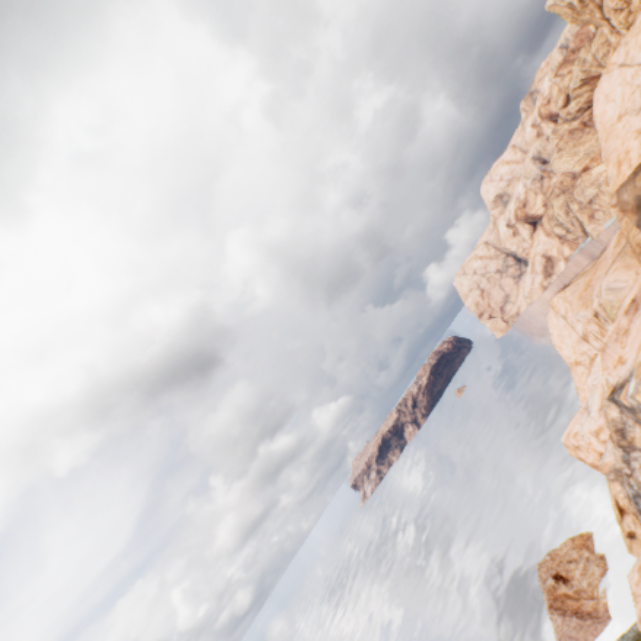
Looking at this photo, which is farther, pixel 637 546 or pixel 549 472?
pixel 549 472

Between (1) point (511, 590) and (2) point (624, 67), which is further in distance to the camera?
(1) point (511, 590)

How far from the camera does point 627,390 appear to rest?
1394cm

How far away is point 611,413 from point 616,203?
17222 millimetres

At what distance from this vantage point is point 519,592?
5625cm

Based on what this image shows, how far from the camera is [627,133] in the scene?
106ft

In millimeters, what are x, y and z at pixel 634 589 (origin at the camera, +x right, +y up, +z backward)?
(22672, -19305, -31584)

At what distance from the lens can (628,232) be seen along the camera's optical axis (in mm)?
29422

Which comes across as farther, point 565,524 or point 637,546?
point 565,524

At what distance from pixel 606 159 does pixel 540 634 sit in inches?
1867

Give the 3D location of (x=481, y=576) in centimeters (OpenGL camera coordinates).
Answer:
(2478, -3888, -6825)

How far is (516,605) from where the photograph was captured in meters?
55.1

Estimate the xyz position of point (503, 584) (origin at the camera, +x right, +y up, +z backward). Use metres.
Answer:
(25.14, -35.98, -60.87)

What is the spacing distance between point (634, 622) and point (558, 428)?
41410mm

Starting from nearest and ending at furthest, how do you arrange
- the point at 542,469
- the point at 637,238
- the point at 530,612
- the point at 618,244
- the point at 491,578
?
the point at 637,238
the point at 618,244
the point at 530,612
the point at 491,578
the point at 542,469

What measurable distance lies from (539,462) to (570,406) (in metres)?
11.1

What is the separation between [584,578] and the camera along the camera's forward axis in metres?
45.8

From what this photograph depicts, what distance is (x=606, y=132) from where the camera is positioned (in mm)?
34168

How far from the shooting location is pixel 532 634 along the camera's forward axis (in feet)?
160

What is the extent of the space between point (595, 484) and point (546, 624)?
1766cm

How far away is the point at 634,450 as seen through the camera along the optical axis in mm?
15238

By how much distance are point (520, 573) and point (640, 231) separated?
51283 millimetres

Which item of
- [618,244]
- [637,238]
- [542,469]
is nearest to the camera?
[637,238]
